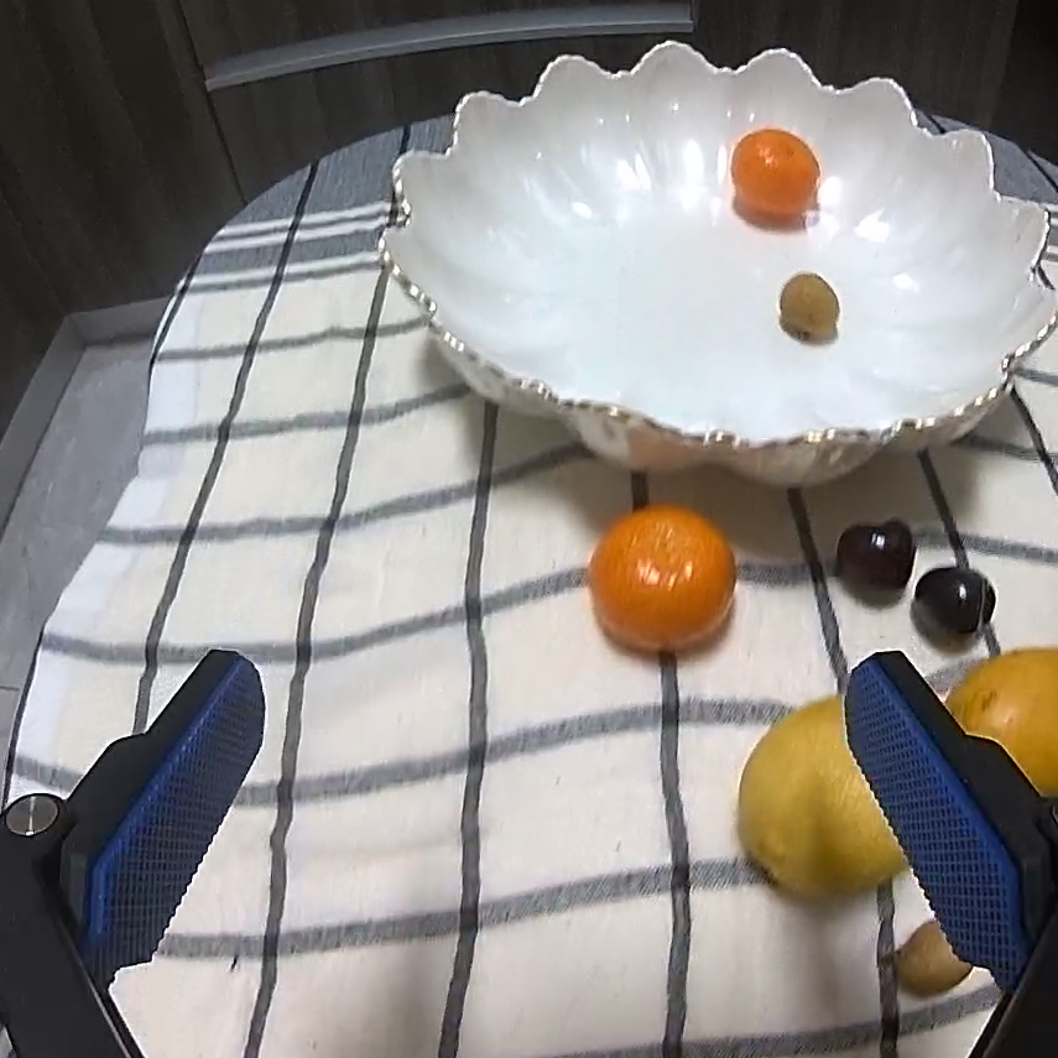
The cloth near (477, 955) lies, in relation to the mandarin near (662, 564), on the left side of it in the image.
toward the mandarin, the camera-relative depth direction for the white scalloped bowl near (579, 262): closer
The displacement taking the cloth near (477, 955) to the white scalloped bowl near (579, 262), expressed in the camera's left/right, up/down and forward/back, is 1.3 in right, 9.2 in up and 7.2 in forward.
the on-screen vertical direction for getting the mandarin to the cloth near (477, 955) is down
